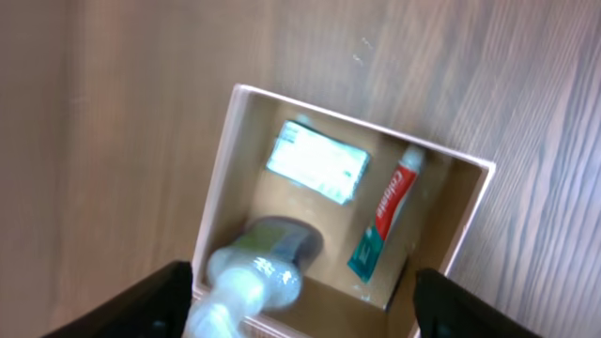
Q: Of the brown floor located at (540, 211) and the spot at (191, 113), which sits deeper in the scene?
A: Comparing the brown floor located at (540, 211) with the spot at (191, 113), the object at greater depth is the spot at (191, 113).
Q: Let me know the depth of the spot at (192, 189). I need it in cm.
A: The spot at (192, 189) appears at a camera distance of 37.1 centimetres.
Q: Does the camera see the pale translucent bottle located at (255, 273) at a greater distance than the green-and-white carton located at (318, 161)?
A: nope
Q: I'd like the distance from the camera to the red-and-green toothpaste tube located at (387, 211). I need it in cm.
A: Relative to the camera, the red-and-green toothpaste tube located at (387, 211) sits at a depth of 31.0 centimetres.
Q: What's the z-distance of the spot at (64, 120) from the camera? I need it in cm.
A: From where the picture was taken, the spot at (64, 120) is about 39.6 centimetres away.
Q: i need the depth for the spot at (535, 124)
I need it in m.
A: The range from the camera to the spot at (535, 124) is 0.273 metres.
